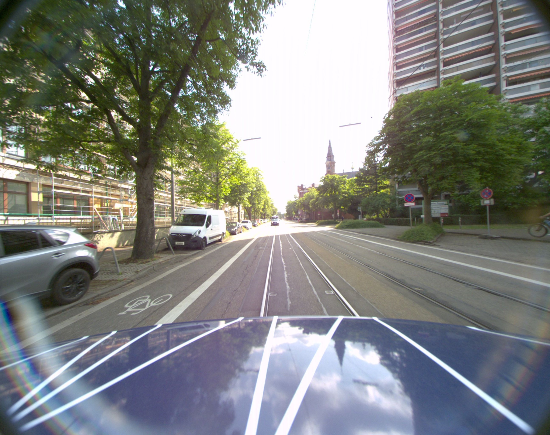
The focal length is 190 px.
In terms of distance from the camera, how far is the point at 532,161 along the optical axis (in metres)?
11.3

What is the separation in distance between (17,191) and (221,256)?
1797cm

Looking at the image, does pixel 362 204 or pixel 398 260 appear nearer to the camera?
pixel 398 260

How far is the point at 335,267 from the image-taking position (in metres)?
6.68

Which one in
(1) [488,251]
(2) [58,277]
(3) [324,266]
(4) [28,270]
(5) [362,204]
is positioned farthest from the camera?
(5) [362,204]

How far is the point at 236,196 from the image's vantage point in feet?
81.9

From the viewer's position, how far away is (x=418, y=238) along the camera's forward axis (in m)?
11.6

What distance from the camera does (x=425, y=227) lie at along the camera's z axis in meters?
20.8

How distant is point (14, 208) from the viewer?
14489 millimetres

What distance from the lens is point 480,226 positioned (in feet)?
63.5

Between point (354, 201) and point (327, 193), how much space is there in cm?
663

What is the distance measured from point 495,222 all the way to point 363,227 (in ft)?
39.1

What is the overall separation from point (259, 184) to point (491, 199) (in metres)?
30.5

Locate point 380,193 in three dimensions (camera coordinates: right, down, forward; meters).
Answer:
(19.65, -4.98, 36.42)

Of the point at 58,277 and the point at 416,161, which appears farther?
the point at 416,161

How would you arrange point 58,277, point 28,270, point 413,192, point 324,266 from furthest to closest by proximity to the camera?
point 413,192, point 324,266, point 58,277, point 28,270

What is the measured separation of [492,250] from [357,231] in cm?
1298

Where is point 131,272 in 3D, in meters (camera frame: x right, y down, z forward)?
(-4.81, 1.75, 6.41)

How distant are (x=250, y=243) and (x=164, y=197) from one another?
24208mm

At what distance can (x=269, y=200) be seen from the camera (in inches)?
2578

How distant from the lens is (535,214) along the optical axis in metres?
17.5

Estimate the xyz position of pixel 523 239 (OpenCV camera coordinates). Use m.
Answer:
(13.51, 1.08, 10.54)

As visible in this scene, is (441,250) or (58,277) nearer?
(58,277)
